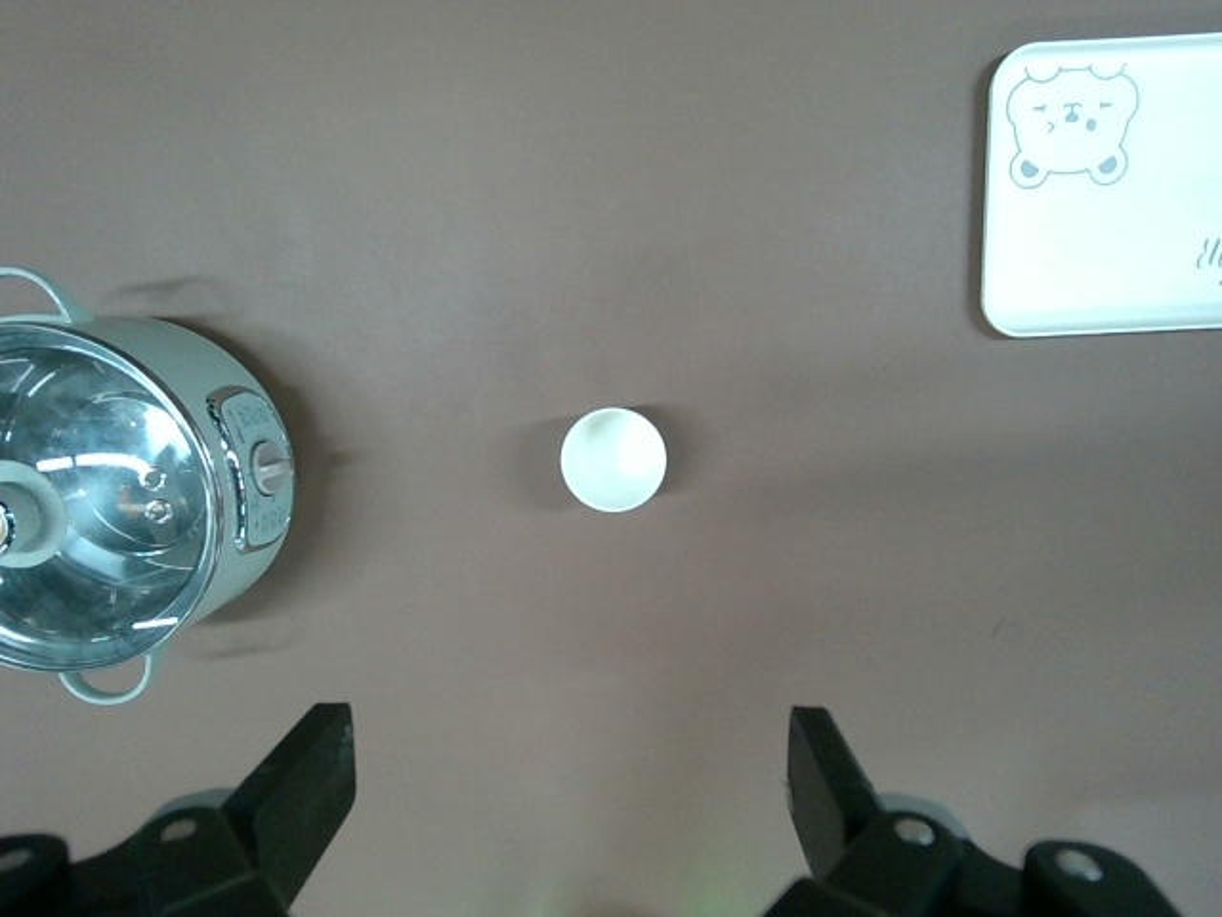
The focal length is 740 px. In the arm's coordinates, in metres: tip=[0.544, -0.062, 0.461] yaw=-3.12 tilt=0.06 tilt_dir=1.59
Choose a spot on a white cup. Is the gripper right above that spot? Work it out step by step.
White cup: at (613, 453)
Spot straight below the gripper: (603, 468)
Error right in the picture ≈ 0.007 m
Error up in the picture ≈ 0.011 m
Picture right, in the arm's axes = (cos(yaw), sin(yaw)) = (cos(-3.12), sin(-3.12)) = (-1.000, -0.022)
Picture up, in the arm's axes = (-sin(yaw), cos(yaw)) = (0.022, -1.000)
Move = error right × picture right + error up × picture up = 0.007 × (-1.000, -0.022) + 0.011 × (0.022, -1.000) = (-0.007, -0.011) m
Goal = tip + move = (0.544, -0.062) + (-0.007, -0.011) = (0.537, -0.073) m
Distance to move = √((-0.007)² + (-0.011)²) = 0.013 m
Lined up (within 0.02 m)? 0.013 < 0.02, so yes
